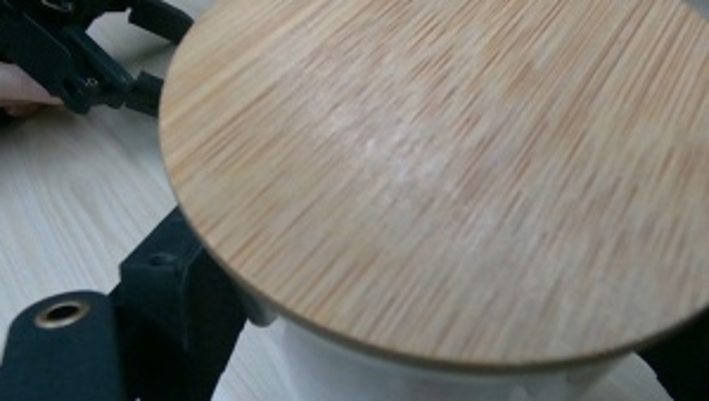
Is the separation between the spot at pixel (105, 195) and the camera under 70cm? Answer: Yes
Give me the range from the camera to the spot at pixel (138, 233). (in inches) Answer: 11.0
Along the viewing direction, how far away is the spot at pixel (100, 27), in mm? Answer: 411
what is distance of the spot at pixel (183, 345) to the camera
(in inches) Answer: 2.9
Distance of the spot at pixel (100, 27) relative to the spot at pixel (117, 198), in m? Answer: 0.191
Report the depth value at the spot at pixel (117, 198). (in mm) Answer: 297
